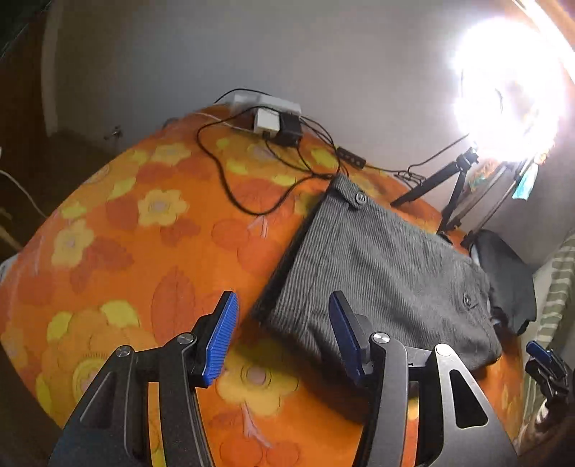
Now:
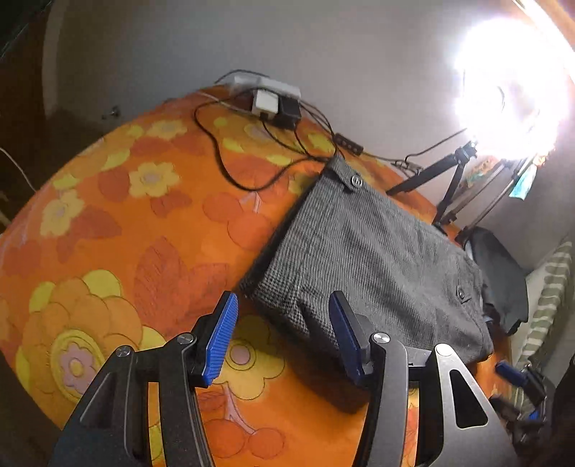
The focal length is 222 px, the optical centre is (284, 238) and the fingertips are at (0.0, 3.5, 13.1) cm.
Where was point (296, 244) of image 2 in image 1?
[305, 268]
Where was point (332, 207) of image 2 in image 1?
[338, 227]
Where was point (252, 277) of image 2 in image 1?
[263, 303]
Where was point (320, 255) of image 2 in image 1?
[328, 277]
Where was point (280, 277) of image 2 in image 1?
[291, 302]
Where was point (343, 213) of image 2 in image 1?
[349, 232]
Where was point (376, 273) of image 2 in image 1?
[383, 290]
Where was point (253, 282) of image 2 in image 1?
[265, 308]
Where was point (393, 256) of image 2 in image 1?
[399, 270]
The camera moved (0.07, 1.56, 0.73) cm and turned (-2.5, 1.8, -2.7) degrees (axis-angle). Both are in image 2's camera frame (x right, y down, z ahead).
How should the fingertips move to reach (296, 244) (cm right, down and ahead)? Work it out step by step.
Same point in image 1: (305, 268)
Lens distortion: small
With the camera's turn undone = (305, 268) rotated by (2.5, -1.8, 2.7) degrees = (297, 259)
Shift in y = 259 - 244 = 15 px
Pixels from centre = 259 - 238 = 21 px
Depth = (focal length · move down - pixels from centre · move ahead) / shift = (222 · 1.56 - 21 · 0.73) / 15 = (346.32 - 15.33) / 15 = 330.99 / 15 = 22.1 cm
Right of the camera = (x - centre x) · depth / focal length = (296 - 284) · 22.1 / 222 = 1.2 cm
Down from the camera = (y - centre y) · depth / focal length = (244 - 238) · 22.1 / 222 = 0.6 cm
From the fingertips = (right, down, depth) - fingertips = (1.2, 0.6, 22.1) - (0.0, 3.5, 13.1) = (1.2, -2.9, 9.0) cm
Between the fingers? no
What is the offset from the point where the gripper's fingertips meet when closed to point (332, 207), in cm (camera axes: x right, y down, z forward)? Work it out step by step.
Same point in image 1: (338, 227)
Lens distortion: too large to triangulate
Depth by eye ≈ 27.1 cm
Right of the camera ≈ 6.0 cm
Down from the camera ≈ -3.9 cm
From the fingertips = (right, down, depth) - fingertips = (6.0, -3.9, 27.1) - (0.0, 3.5, 13.1) = (6.0, -7.4, 14.0) cm
Between the fingers? no
